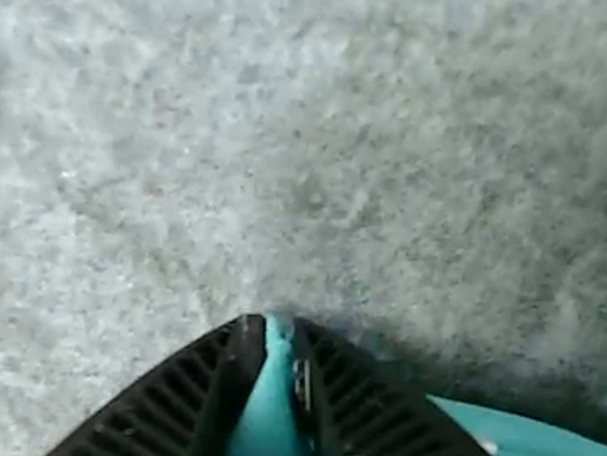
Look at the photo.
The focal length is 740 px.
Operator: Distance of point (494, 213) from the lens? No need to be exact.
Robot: 12 cm.
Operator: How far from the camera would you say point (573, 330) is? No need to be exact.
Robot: 13 cm.
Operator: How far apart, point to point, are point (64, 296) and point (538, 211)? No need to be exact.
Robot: 8 cm.
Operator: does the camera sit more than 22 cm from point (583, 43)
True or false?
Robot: False.
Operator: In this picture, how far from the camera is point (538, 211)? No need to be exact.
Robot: 12 cm.
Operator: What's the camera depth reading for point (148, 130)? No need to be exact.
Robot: 11 cm.
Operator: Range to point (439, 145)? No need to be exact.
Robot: 11 cm.
